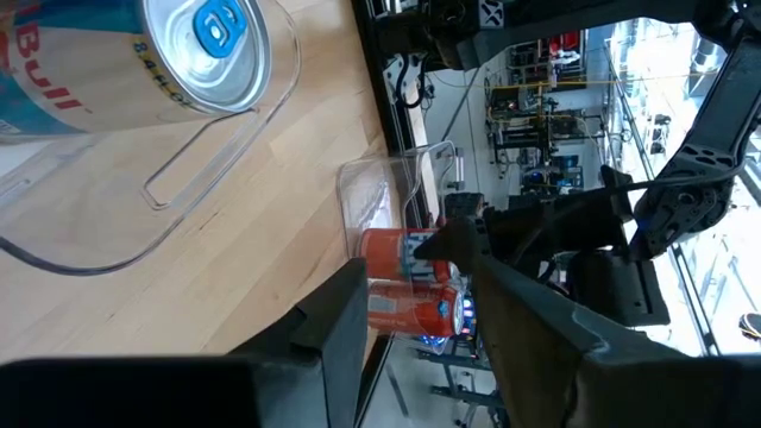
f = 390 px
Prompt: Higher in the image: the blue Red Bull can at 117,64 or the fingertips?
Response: the blue Red Bull can at 117,64

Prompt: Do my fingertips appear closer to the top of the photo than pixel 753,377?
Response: yes

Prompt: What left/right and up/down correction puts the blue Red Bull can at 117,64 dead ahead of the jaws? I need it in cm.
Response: left by 9.1 cm, up by 5.7 cm

